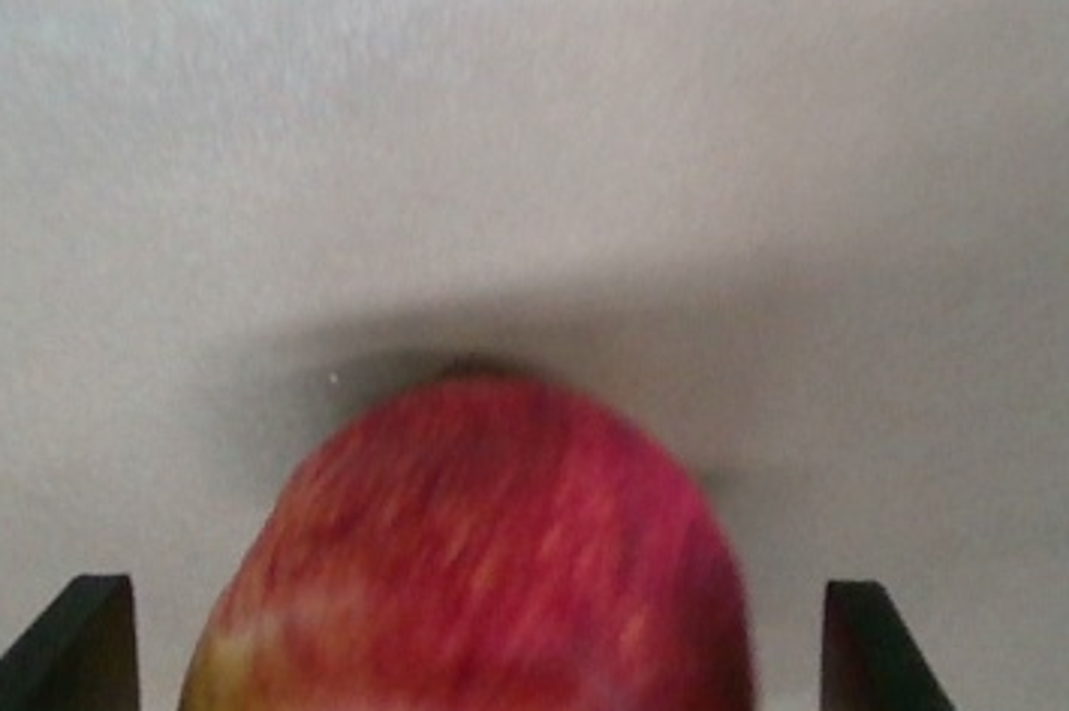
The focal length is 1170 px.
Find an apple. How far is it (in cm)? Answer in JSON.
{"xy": [471, 688], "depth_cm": 11.5}
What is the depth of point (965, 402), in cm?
16.8
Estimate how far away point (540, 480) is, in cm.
13.2
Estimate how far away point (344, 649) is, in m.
0.119
